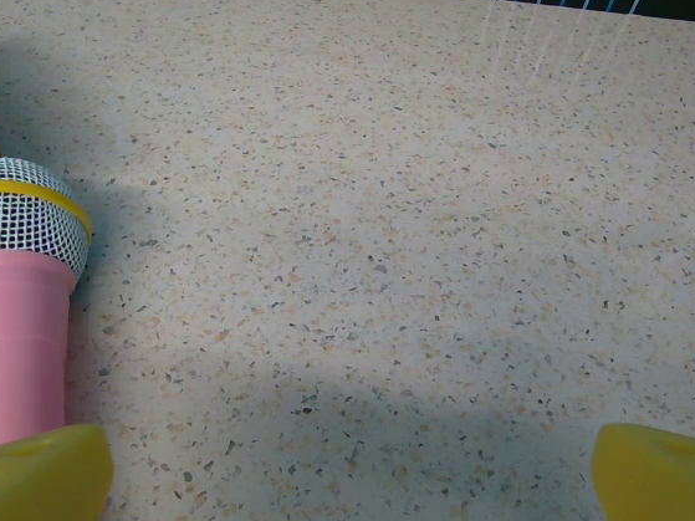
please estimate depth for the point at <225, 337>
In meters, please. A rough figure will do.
About 0.18 meters.
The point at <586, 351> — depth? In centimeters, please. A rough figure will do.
It's roughly 19 centimeters from the lens.
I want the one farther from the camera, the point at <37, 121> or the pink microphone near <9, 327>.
The point at <37, 121>.
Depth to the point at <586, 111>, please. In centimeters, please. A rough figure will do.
Close to 29 centimeters.
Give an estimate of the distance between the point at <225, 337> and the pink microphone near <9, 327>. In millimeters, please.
Somewhere around 69 millimeters.
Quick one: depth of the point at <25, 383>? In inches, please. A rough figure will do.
Depth: 6 inches.
